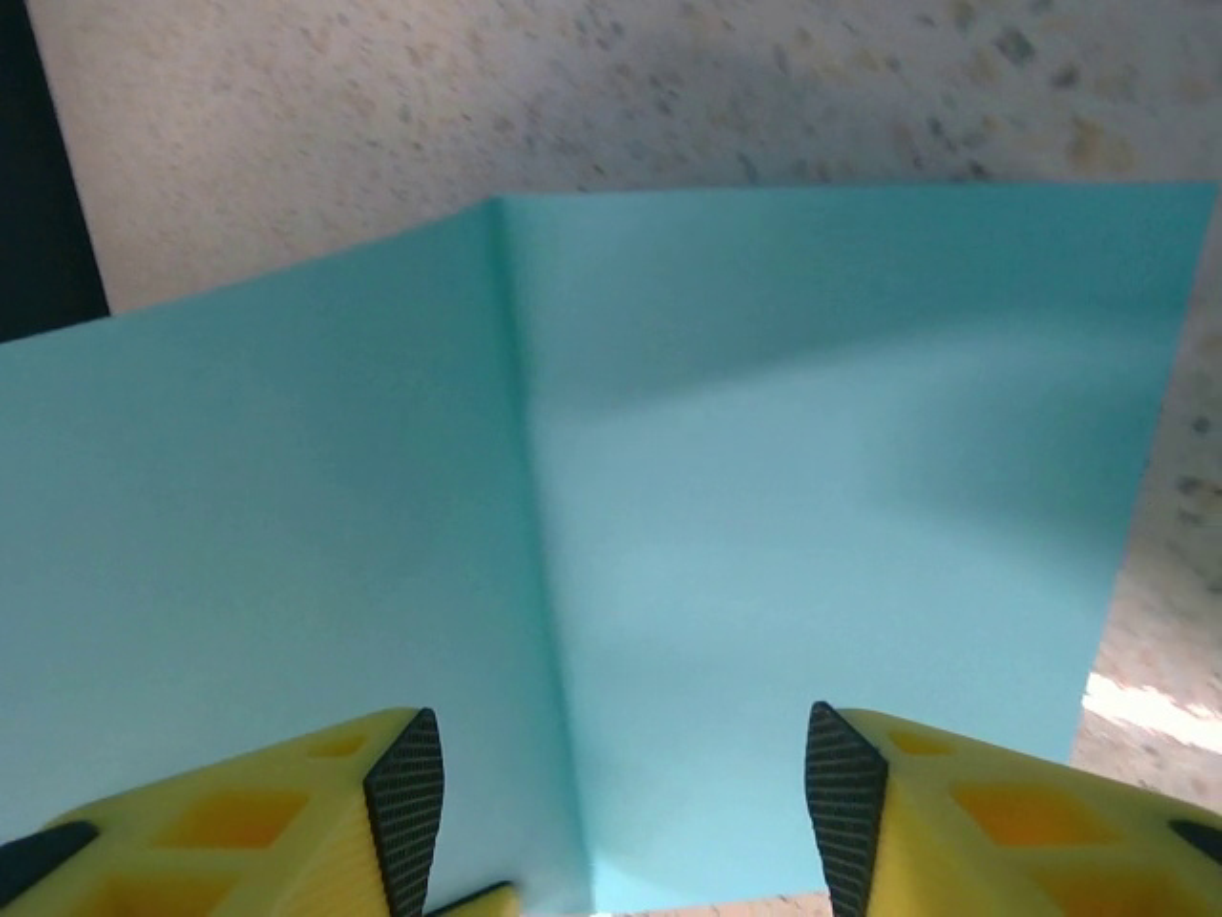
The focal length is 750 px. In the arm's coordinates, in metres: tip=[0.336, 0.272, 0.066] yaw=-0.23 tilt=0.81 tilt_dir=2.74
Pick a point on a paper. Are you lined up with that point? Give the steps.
Paper: pixel (613, 478)
Spot straight below the gripper: (862, 583)
Offset right in the picture ≈ -0.057 m
Offset up in the picture ≈ 0.006 m
Picture right, in the arm's axes = (cos(yaw), sin(yaw)) = (cos(-0.23), sin(-0.23)) = (0.974, -0.228)
Picture up, in the arm's axes = (-sin(yaw), cos(yaw)) = (0.228, 0.974)
Move = offset right · picture right + offset up · picture up = -0.057 · (0.974, -0.228) + 0.006 · (0.228, 0.974) = (-0.054, 0.019) m
New position = tip + move = (0.336, 0.272) + (-0.054, 0.019) = (0.282, 0.291) m
Length of the move = √((-0.054)² + 0.019²) = 0.057 m
Lined up (within 0.02 m)? 0.057 ≥ 0.02, so no
